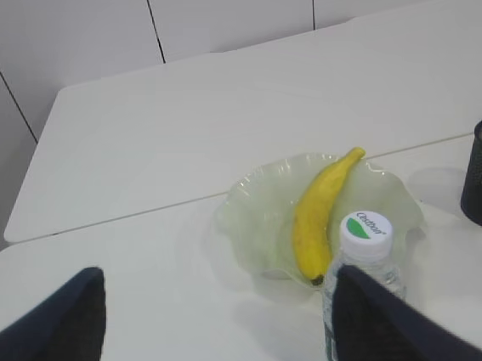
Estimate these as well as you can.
Q: What forward advance puts the fingertips level with the plate @ [265, 212] in inches? A rough figure will do. Return JSON.
A: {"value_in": 15}
Q: quick check: the plate @ [265, 212] left or right of the tool tip
Return JSON.
A: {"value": "right"}
